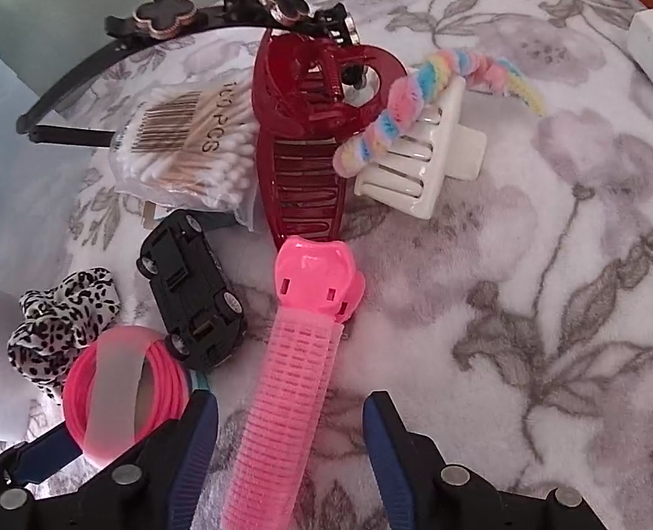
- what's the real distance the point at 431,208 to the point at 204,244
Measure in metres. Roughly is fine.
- Approximately 0.09 meters
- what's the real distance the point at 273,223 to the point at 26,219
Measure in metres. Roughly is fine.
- Approximately 0.21 meters
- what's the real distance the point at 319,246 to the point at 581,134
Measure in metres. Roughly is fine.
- Approximately 0.13 meters
